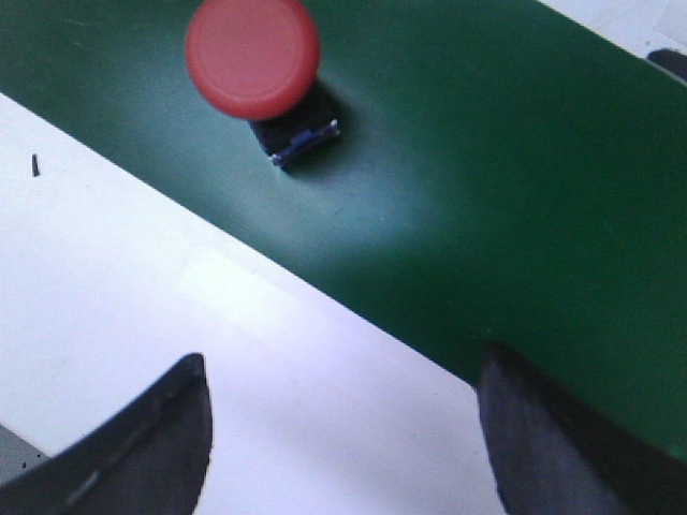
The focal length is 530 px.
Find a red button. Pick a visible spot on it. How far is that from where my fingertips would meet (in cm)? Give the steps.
Where the fingertips would meet: pixel (353, 390), depth ≈ 11.7 cm
Red button: pixel (251, 48), depth ≈ 12.2 cm
Ahead = object depth - fingertip depth = 12.2 - 11.7 = 0.5 cm
Right of the fingertips ≈ -2.3 cm
Down from the fingertips ≈ -7.7 cm
Total distance = sqrt(ahead^2 + right^2 + down^2) = sqrt(0.5^2 + (-2.3)^2 + (-7.7)^2) = 8.1 cm
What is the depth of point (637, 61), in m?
0.214
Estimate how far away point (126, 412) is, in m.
0.089
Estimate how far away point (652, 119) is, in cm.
21.4
